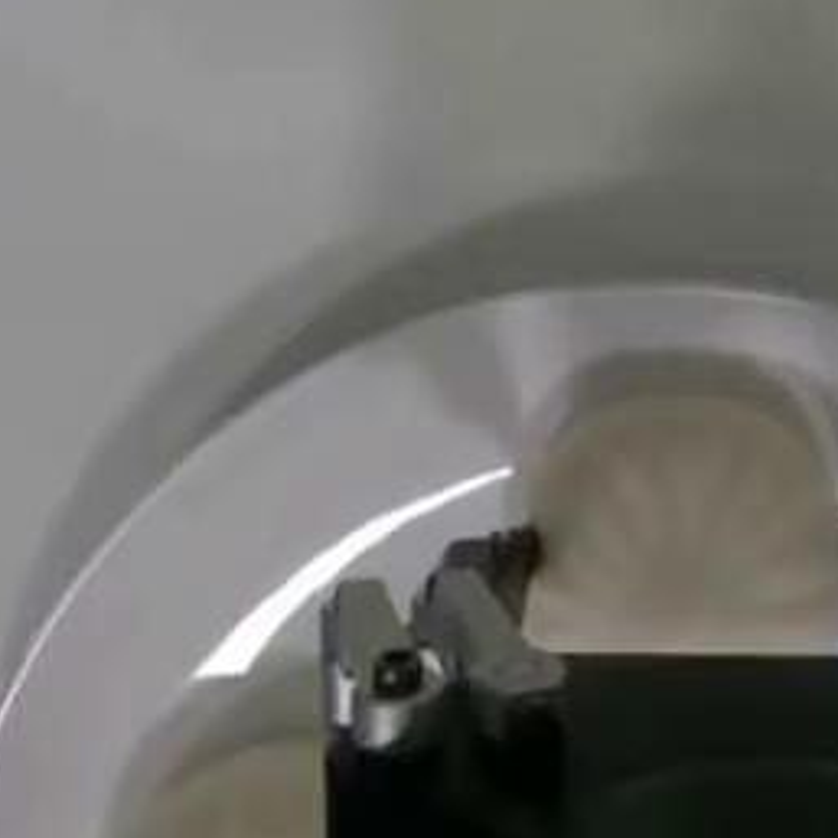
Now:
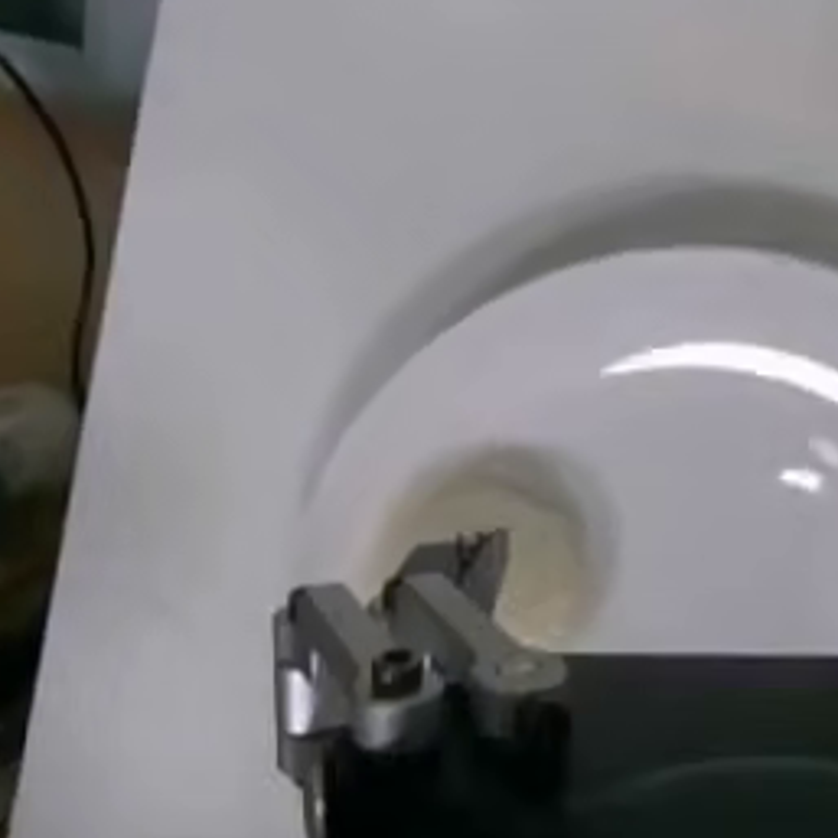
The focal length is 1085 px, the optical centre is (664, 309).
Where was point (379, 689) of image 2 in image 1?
on the gripper
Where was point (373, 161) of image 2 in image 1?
[23, 243]
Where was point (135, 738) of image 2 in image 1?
out of view
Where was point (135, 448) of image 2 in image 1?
out of view
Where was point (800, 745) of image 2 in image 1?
on the gripper
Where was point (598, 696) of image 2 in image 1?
on the gripper
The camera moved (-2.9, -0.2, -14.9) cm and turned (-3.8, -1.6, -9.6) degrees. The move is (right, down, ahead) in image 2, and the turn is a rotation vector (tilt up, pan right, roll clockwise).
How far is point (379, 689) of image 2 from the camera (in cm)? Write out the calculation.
Match in image 1: it moves with the camera, so can't triangulate
Depth by eye ≈ 14.3 cm
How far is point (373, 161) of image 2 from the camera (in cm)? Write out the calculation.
Match in image 1: (23, 243)
Lens distortion: small
Corrected for the turn = (23, 243) rotated by (3.8, 1.6, 9.6) degrees = (83, 69)
Parallax in x = 83 - 373 = -290 px
Pixels from centre = 83 - 664 = -581 px
Depth = (focal length × move right - pixels from centre × move ahead) / parallax = (1085 × (-2.9) - (-581) × (-14.9)) / (-290) = (-3146.5 - 8656.9) / (-290) = -11803.4 / (-290) = 40.7 cm
